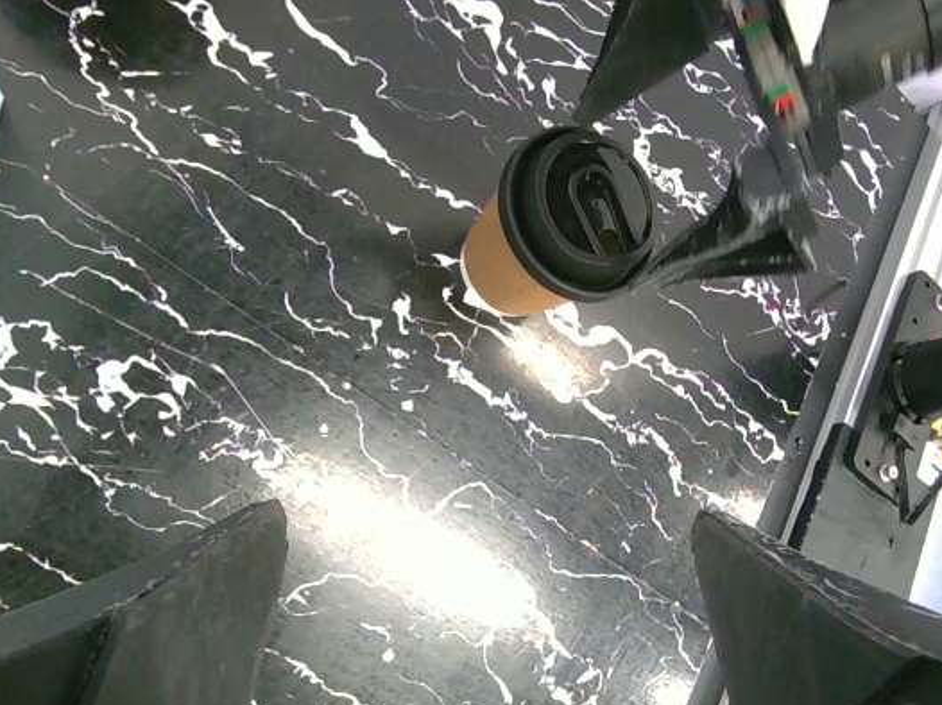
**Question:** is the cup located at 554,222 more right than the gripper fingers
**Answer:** Yes

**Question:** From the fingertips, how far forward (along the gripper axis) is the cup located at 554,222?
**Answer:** Approx. 210 millimeters.

